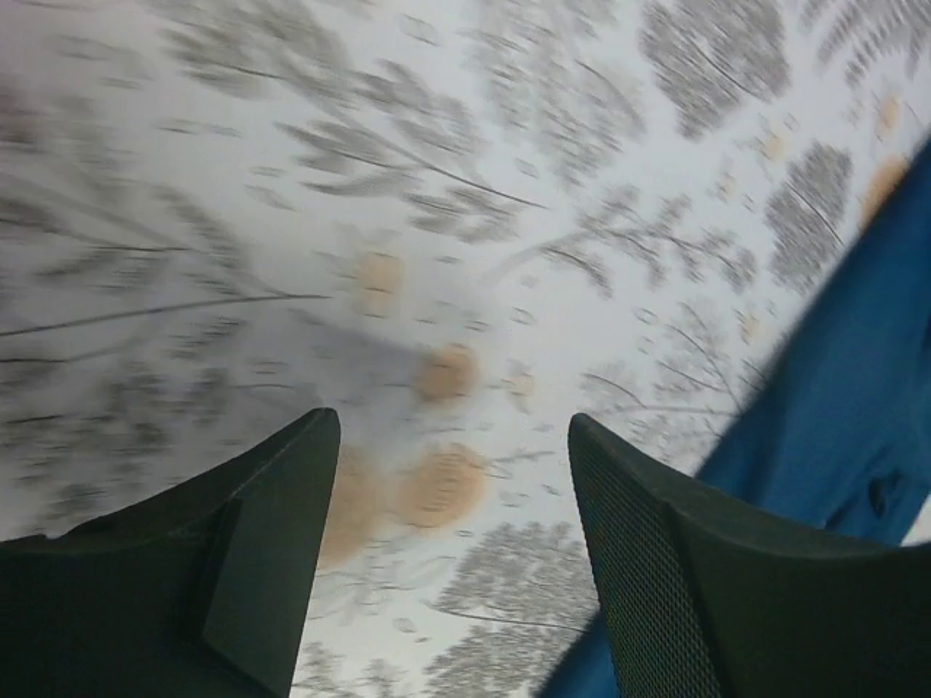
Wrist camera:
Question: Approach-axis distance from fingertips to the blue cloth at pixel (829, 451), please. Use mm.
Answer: 62mm

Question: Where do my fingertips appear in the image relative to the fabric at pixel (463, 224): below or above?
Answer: Below

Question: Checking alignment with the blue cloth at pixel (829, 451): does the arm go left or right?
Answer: Right

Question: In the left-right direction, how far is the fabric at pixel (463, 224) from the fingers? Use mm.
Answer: Right 4mm

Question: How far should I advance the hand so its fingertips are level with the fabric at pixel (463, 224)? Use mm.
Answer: 50mm

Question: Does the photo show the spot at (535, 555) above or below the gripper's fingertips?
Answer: Below

